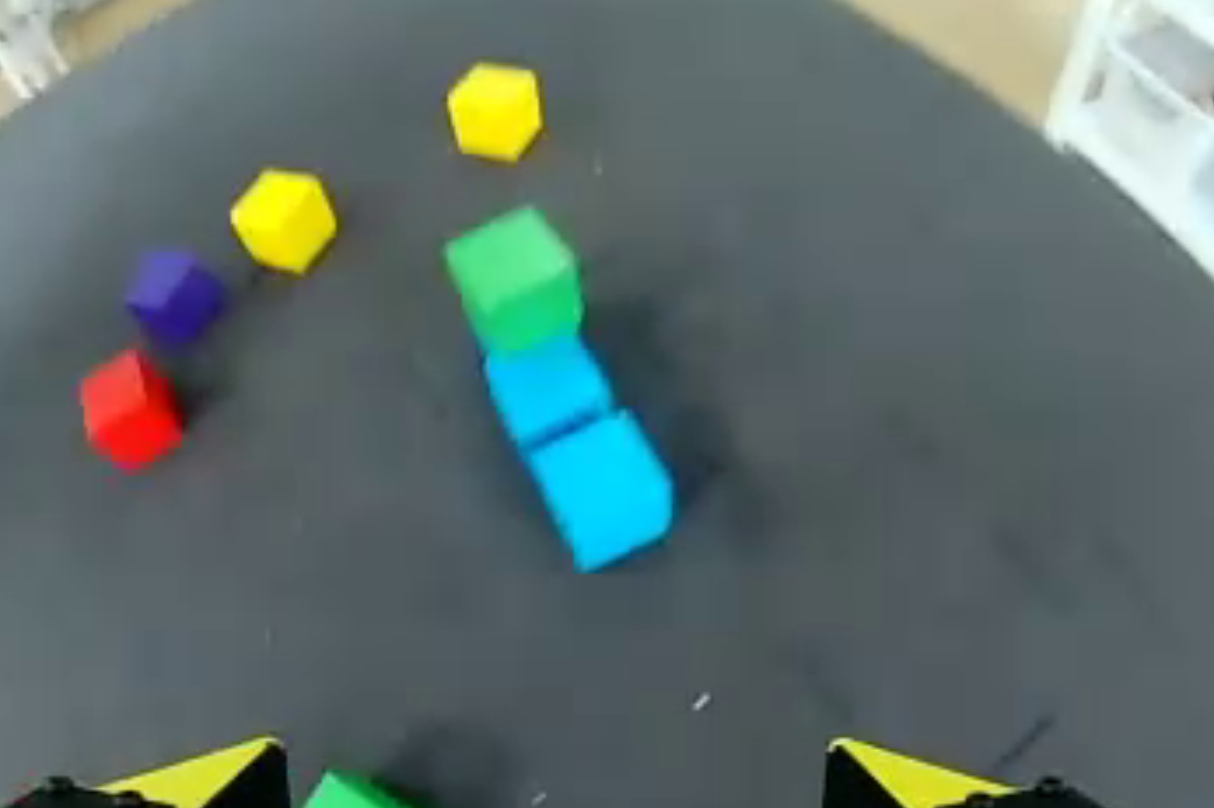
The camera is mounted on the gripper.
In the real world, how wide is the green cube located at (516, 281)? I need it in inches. 1.4 inches.
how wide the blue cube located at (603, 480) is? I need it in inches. 1.3 inches.
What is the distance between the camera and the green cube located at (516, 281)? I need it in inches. 8.1 inches.
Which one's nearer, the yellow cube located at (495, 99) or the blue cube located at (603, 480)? The blue cube.
